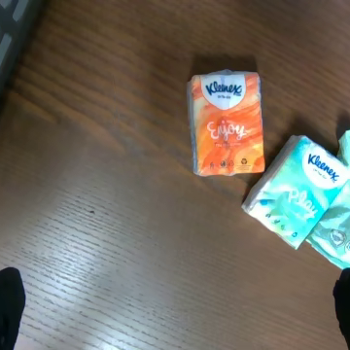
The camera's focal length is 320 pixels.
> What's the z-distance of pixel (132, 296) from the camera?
26.8 centimetres
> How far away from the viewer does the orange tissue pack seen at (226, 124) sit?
23.1 centimetres
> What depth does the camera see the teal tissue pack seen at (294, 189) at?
23.9 centimetres
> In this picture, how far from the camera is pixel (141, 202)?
26.1 centimetres
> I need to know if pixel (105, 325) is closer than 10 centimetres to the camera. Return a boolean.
False
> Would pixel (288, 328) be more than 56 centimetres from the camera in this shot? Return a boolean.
False
